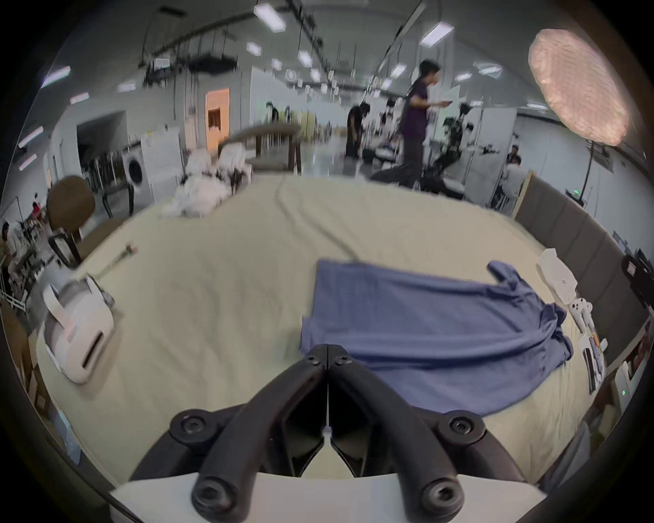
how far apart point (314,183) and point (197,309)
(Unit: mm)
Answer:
684
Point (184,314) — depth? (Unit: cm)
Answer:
24.4
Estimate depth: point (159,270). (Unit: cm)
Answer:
30.8
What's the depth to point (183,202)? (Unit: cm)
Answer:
50.4
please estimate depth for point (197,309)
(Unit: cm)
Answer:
25.7
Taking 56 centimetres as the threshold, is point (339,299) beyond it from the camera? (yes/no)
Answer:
No
